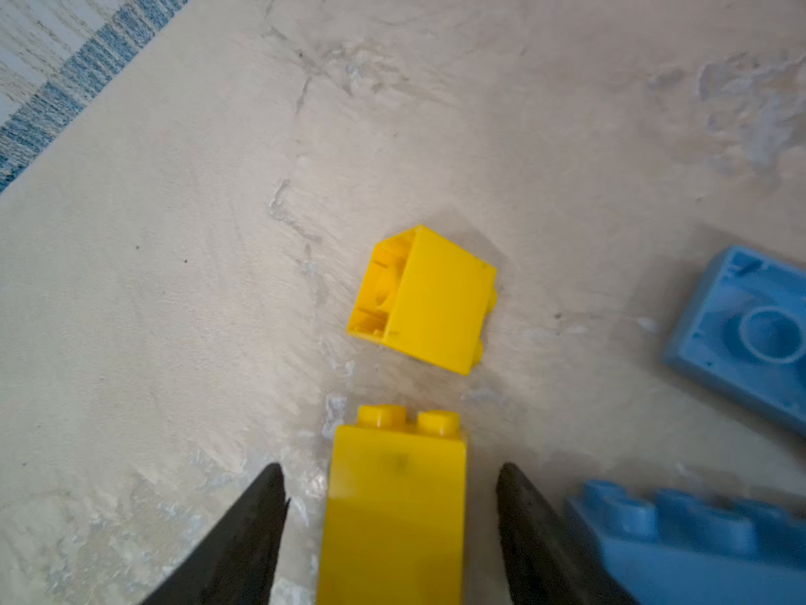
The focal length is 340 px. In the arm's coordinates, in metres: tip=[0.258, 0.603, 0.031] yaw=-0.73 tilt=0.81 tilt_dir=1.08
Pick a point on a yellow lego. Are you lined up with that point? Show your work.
Yellow lego: pixel (395, 513)
Going straight down, the gripper lands at: (393, 494)
Gap right in the image ≈ 0.006 m
Gap up in the image ≈ 0.000 m
Image right, in the arm's axes = (cos(yaw), sin(yaw)) = (cos(-0.73), sin(-0.73)) = (0.745, -0.667)
Image up, in the arm's axes = (-sin(yaw), cos(yaw)) = (0.667, 0.745)
Move = gap right * image right + gap up * image up = 0.006 * (0.745, -0.667) + 0.000 * (0.667, 0.745) = (0.004, -0.004) m
Goal = tip + move = (0.258, 0.603) + (0.004, -0.004) = (0.262, 0.599) m
Length of the move = sqrt(0.004^2 + (-0.004)^2) = 0.006 m
Lined up (within 0.02 m)? 0.006 < 0.02, so yes
